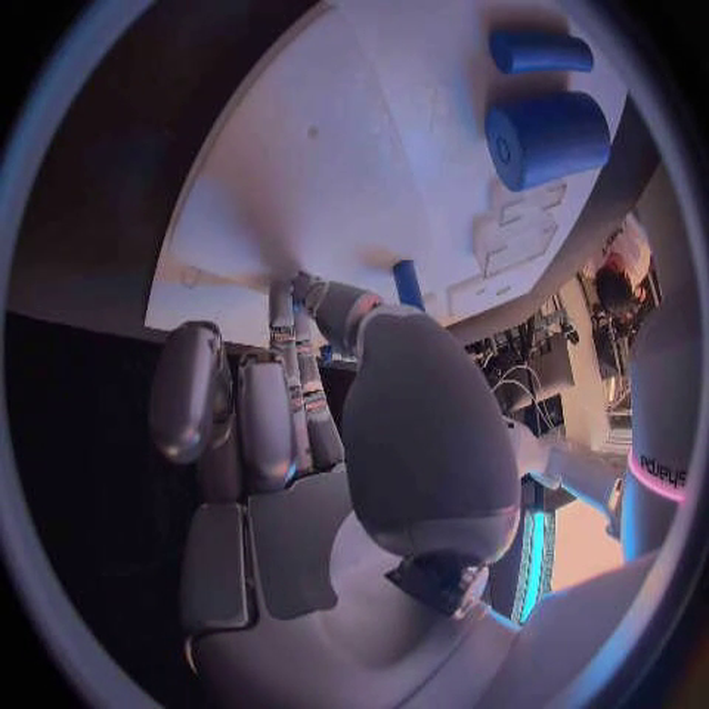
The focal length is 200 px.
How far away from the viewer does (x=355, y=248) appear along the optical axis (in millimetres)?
125

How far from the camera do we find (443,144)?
67 mm

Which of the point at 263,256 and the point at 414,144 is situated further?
the point at 263,256

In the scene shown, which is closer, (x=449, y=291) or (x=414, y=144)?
(x=414, y=144)

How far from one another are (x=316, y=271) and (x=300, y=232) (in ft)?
0.11

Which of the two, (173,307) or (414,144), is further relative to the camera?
(173,307)

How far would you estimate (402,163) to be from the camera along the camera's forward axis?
0.08m

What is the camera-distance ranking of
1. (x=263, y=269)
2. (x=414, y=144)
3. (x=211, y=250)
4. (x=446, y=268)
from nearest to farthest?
(x=414, y=144) < (x=211, y=250) < (x=263, y=269) < (x=446, y=268)

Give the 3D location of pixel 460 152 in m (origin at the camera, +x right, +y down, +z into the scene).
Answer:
(0.055, -0.081, 0.070)

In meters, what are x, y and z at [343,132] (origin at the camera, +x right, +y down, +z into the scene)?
(-0.002, -0.071, 0.060)

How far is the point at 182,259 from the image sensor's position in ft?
0.29

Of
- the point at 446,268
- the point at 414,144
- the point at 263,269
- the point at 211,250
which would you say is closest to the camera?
the point at 414,144

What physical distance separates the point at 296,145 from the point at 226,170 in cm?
3.0

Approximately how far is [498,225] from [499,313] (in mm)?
373

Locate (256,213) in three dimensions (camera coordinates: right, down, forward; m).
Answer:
(-0.046, -0.056, 0.083)

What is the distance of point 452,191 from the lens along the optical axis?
0.300 ft

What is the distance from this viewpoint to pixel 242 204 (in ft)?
0.25

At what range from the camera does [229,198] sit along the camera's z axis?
0.07 meters

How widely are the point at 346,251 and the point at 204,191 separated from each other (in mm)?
89

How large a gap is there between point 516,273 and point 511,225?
127 millimetres

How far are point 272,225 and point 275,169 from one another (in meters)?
0.03

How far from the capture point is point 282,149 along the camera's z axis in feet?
0.20

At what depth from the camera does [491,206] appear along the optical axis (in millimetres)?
100
